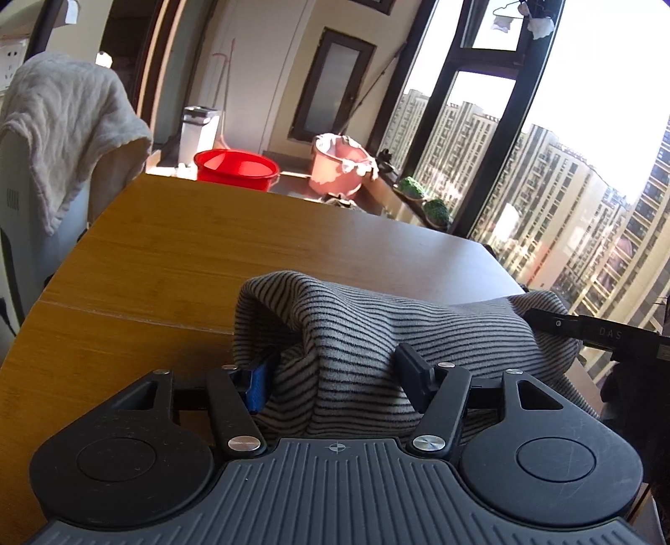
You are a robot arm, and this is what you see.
Taking the spot at pixel (212, 191) as the closer one, how much farther is the spot at pixel (352, 120)? Round it. Approximately 1.97 m.
Distance of the spot at pixel (133, 285) from the lens? Round it. Approximately 0.20 m.
i need the depth for the spot at pixel (114, 76)
Round it. Approximately 0.21 m.
Which is closer to the camera if you compare the spot at pixel (314, 148) and the spot at pixel (312, 406)? The spot at pixel (312, 406).
depth of the spot at pixel (528, 352)
Round it. Approximately 0.18 m.
dist the spot at pixel (114, 76) to the spot at pixel (133, 285)? Round it. Approximately 0.22 m.
I need the actual distance from the spot at pixel (312, 406) to the spot at pixel (314, 148), not the on-screen one. Round it. Approximately 2.12 m.
